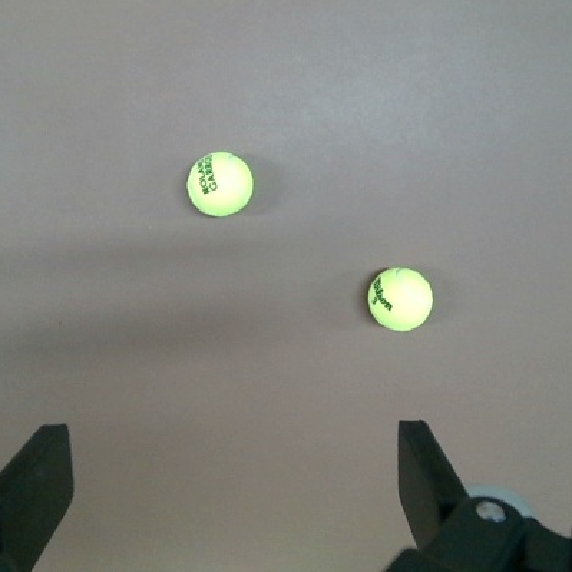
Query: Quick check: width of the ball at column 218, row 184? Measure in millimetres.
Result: 66 mm
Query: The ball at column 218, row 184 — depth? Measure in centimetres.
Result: 55.7 cm
